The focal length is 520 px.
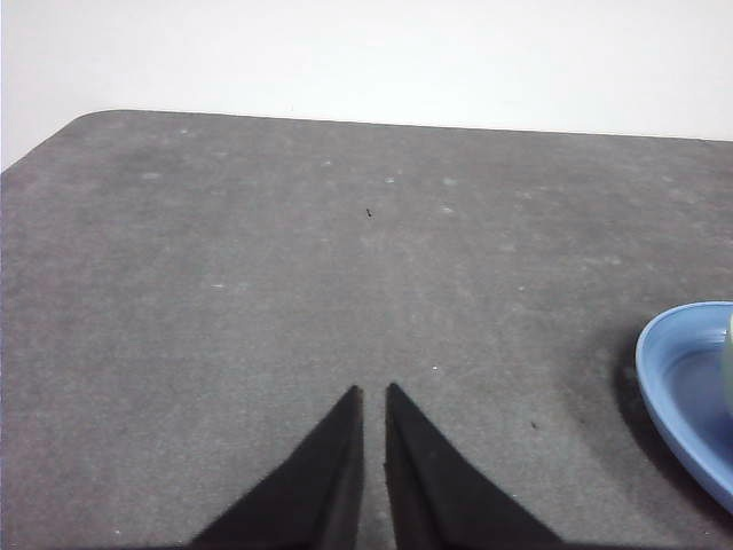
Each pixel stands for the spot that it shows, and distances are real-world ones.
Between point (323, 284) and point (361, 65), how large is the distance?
0.389 metres

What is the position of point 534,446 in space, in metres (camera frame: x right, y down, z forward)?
(0.081, 0.087, 0.266)

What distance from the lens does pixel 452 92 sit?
2.231 feet

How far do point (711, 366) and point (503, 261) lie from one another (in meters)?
0.157

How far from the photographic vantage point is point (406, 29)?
63.2 cm

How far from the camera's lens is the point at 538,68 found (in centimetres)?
67.2

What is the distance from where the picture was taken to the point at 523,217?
492 millimetres

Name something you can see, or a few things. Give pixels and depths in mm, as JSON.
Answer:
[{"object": "blue plate", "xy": [684, 395], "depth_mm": 302}]

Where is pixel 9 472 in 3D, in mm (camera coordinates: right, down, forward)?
(-161, 87, 229)

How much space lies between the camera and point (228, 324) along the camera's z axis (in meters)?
0.326

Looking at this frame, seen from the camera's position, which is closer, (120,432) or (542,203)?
(120,432)

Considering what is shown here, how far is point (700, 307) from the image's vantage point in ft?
1.100

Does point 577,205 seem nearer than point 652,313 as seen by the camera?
No

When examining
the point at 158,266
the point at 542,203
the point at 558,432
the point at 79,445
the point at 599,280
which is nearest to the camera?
the point at 79,445

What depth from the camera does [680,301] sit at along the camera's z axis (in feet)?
1.285

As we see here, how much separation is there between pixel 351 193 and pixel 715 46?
0.539 m

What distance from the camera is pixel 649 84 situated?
0.696 metres

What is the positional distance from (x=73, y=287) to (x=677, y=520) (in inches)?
14.48
